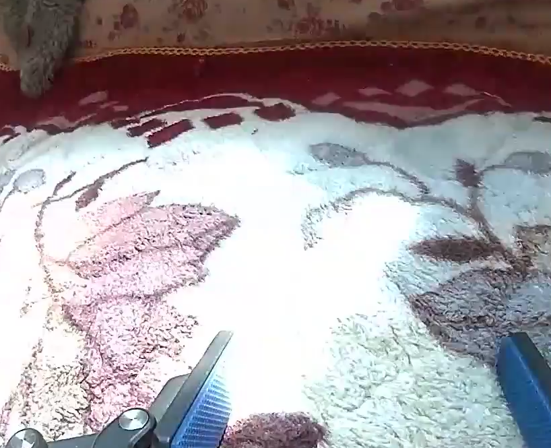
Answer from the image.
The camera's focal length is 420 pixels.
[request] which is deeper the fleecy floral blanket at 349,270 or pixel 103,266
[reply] pixel 103,266
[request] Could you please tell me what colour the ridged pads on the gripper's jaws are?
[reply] The ridged pads on the gripper's jaws are blue.
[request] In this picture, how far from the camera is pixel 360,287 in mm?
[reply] 132
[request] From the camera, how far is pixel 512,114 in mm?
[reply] 193
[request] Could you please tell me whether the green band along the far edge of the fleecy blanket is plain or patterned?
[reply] The band along the far edge is actually dark red rather than green, and it has a pattern on it.
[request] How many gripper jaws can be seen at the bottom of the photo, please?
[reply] There are two gripper jaws visible.
